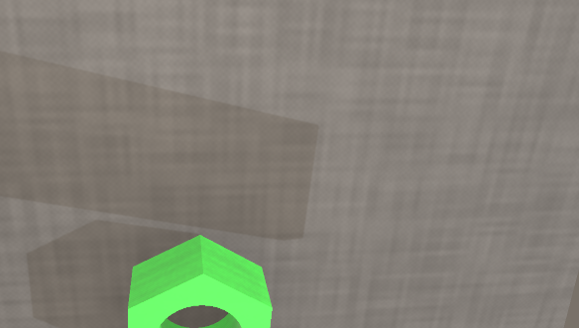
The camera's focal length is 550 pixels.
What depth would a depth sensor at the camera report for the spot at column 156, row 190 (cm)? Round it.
10
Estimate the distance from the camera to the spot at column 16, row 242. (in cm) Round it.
10
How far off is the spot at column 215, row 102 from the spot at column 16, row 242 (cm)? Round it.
5
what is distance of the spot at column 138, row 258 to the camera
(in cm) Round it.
10
